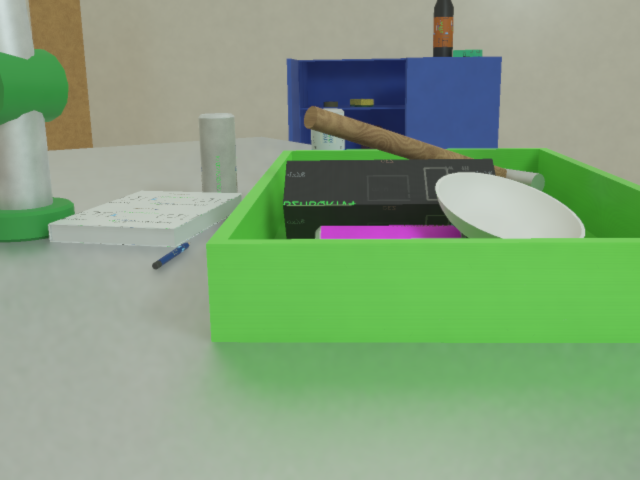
If you measured straight from the bowl seen at (503, 208) to the book seen at (146, 219) with a ruler, what would you get (inches)? Answer: Approx. 17 inches.
If you measured straight from the hammer seen at (397, 143) to the spot at (608, 70) with a ruler, what would you get (inches)? Answer: Approx. 144 inches.
If you measured straight from the can seen at (218, 152) to the spot at (42, 207) with a ruler, what would you get (inches)? Answer: Approx. 10 inches.
If you measured straight from the spot at (196, 234) to the spot at (215, 208) with a ruler, what would you get (inches)? Answer: Approx. 3 inches.
